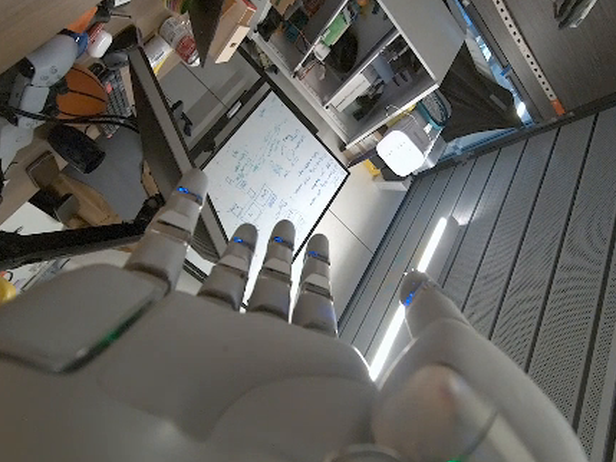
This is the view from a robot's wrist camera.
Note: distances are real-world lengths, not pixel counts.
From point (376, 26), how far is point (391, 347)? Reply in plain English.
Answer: The distance is about 1.92 m.
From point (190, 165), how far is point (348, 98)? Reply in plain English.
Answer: The distance is about 2.03 m.
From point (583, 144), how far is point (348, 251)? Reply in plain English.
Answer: The distance is about 1.71 m.
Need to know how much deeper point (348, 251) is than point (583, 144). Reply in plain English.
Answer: 0.98 m farther.
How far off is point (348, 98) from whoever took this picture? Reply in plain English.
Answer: Estimated at 2.37 m.
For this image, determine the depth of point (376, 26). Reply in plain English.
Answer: I'd estimate 2.13 m.
